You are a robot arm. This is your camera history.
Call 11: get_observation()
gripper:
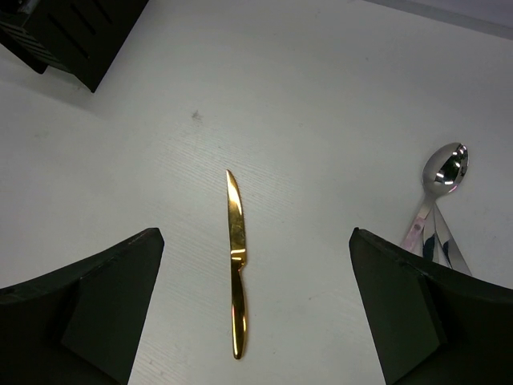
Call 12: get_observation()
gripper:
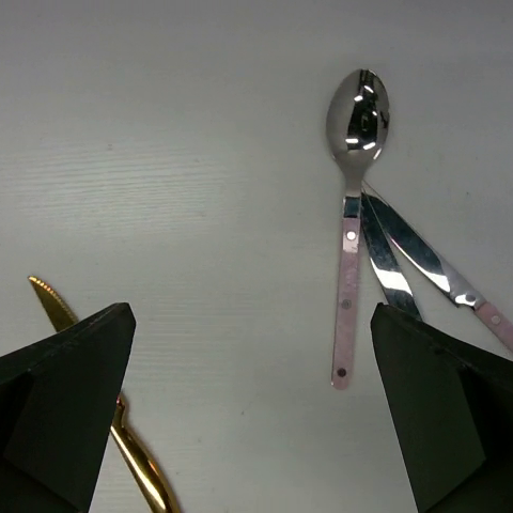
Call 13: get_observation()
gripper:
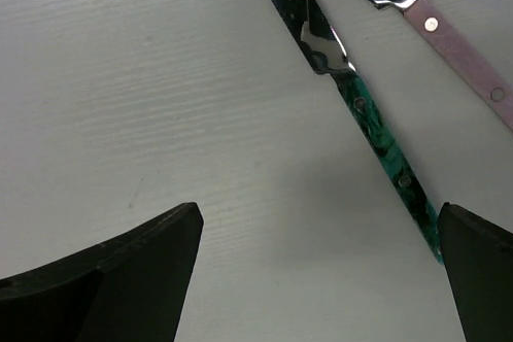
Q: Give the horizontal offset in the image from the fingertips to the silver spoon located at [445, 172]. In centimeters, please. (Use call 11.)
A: right: 21.1 cm
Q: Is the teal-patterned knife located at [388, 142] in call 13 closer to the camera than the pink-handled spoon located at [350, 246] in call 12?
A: yes
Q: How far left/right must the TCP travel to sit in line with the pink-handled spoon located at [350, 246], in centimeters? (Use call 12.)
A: right: 6.7 cm
